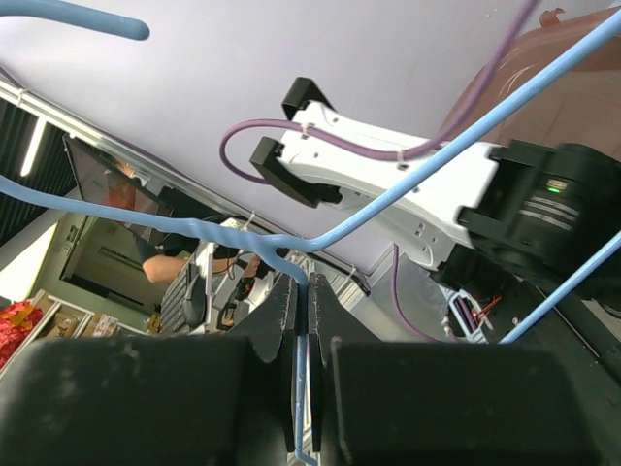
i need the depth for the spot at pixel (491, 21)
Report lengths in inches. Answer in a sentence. Relative to the camera, the spot at pixel (491, 21) sits at a depth of 27.2 in.
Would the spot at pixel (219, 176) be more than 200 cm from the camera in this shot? nope
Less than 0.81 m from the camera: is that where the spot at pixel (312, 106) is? yep
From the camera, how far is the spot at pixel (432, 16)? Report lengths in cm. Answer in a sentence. In camera coordinates, the spot at pixel (432, 16) has a depth of 68.2 cm.
